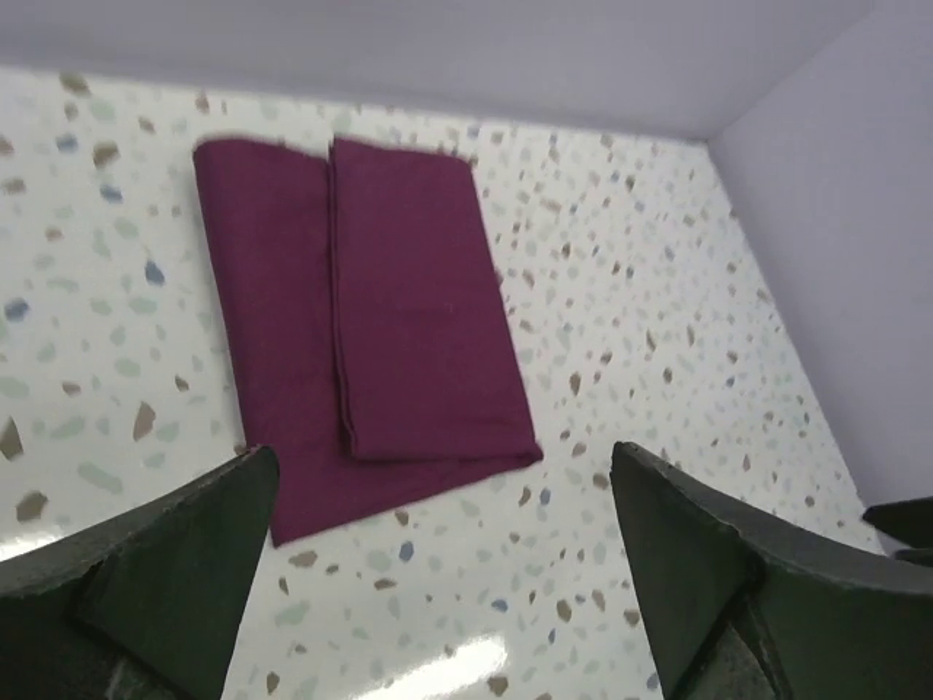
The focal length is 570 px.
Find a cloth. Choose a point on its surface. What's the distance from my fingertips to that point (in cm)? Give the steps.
Where the fingertips would meet: pixel (444, 448), depth ~ 14.8 cm
Cloth: pixel (376, 375), depth ~ 47.2 cm
Ahead = object depth - fingertip depth = 47.2 - 14.8 = 32.4 cm
Right of the fingertips ~ -7.4 cm
Down from the fingertips ~ -0.7 cm
Straight-line distance = sqrt(ahead**2 + right**2 + down**2) = sqrt(32.4**2 + (-7.4)**2 + (-0.7)**2) = 33.2 cm
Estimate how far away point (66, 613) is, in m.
0.068
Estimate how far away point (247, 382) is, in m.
0.419
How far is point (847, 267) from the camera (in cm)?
77.5
